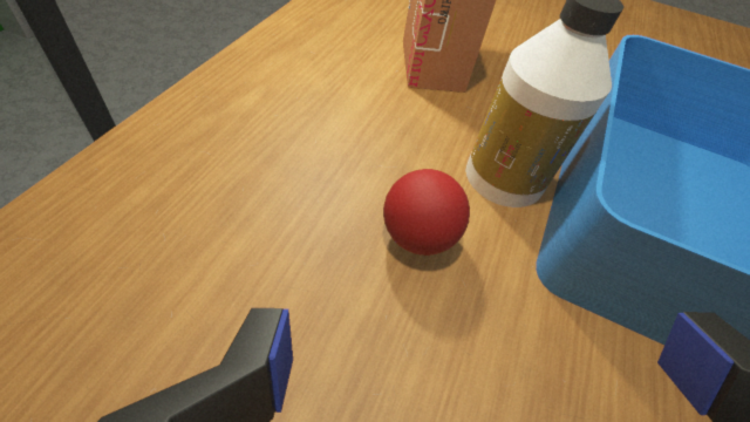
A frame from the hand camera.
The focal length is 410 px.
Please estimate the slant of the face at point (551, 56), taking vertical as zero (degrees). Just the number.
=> 35
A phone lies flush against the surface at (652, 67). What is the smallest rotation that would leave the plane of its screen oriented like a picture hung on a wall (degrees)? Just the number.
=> 0
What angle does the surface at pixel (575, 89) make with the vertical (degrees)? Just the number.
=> 35
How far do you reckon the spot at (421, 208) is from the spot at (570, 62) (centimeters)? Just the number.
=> 12.0
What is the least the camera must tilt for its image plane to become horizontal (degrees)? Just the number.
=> 39
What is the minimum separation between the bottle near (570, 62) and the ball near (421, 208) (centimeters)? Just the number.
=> 4.2
